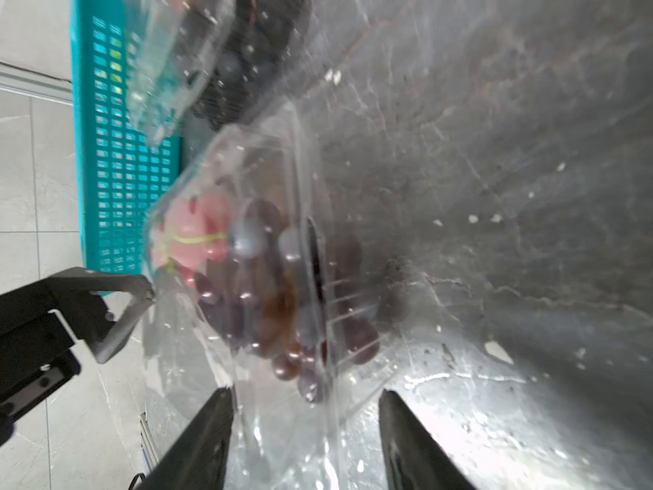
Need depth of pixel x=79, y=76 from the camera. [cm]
That's 25.1 cm.
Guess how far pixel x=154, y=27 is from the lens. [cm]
Depth: 14.7 cm.
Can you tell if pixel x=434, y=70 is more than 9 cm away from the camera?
Yes.
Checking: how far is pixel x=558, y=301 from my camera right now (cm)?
9.3 cm.
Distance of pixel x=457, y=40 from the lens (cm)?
Approximately 11.2 cm.
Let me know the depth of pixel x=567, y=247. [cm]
The camera is 9.1 cm from pixel x=567, y=247.
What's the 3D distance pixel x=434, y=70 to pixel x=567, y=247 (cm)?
It's about 8.0 cm.
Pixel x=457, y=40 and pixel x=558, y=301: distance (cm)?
9.6 cm
